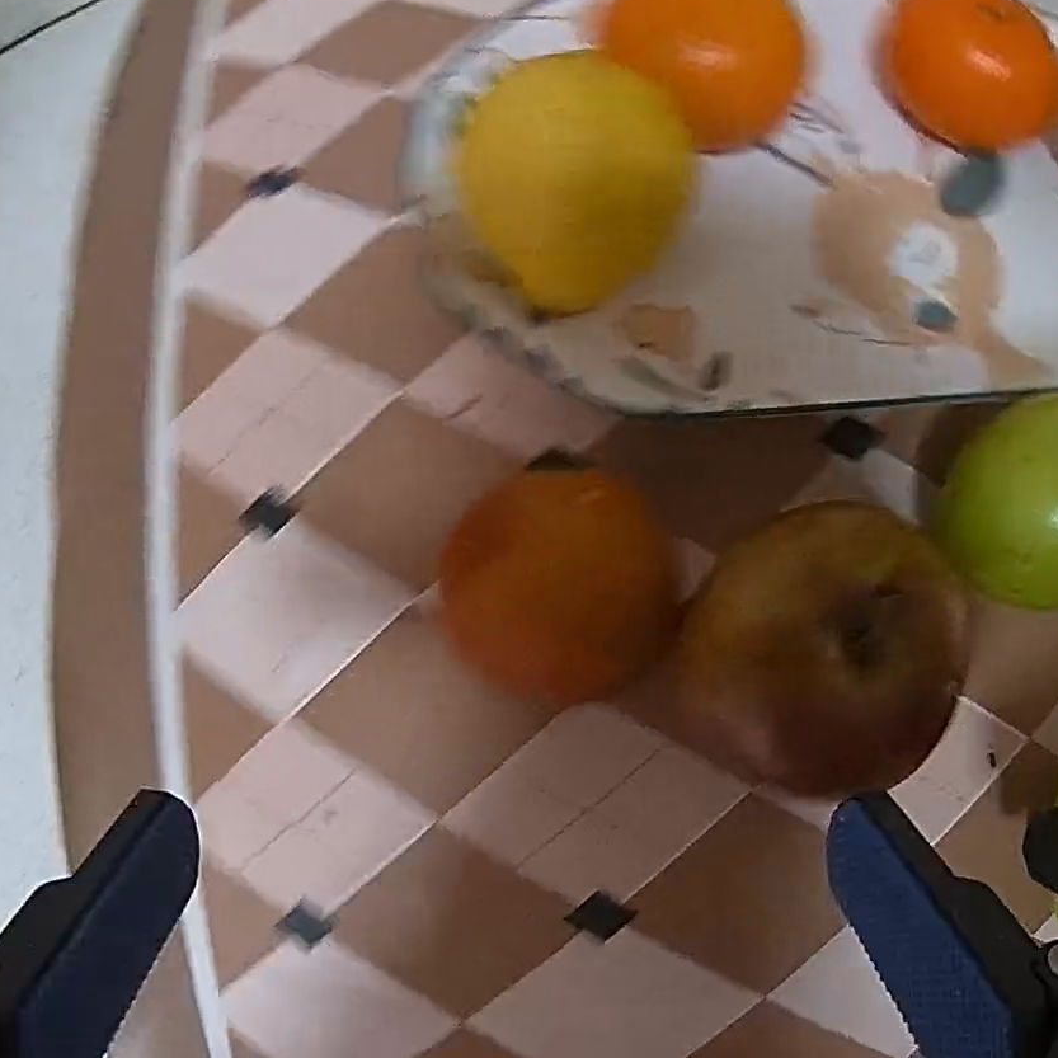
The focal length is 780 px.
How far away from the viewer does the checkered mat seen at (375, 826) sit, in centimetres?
Estimated at 20.3 centimetres.
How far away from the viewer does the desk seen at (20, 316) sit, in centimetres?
Estimated at 25.0 centimetres.
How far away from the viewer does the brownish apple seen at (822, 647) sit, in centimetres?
Estimated at 14.0 centimetres.
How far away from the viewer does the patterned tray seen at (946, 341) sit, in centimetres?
Estimated at 18.7 centimetres.
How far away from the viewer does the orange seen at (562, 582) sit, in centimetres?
Estimated at 15.5 centimetres.
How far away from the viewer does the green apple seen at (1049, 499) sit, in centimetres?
Estimated at 14.3 centimetres.
